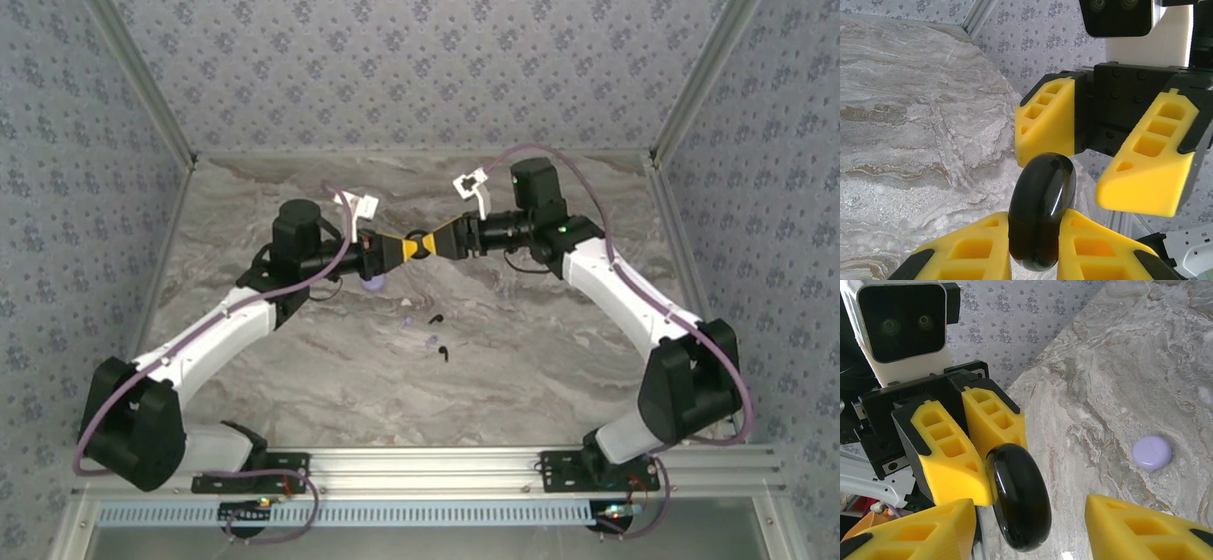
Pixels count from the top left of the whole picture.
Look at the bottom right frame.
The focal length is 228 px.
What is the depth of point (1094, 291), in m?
0.69
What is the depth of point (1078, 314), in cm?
64.7
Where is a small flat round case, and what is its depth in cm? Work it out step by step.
Position in the image: (1152, 452)
Endpoints: (1146, 436), (1157, 469)
Size in pixels = sqrt((1157 - 1146)^2 + (469 - 436)^2) = 35 px
True size ≈ 4.8 cm
Depth = focal length * true size / size in pixels = 228 * 4.8 / 35 = 31.3 cm
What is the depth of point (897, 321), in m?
0.12
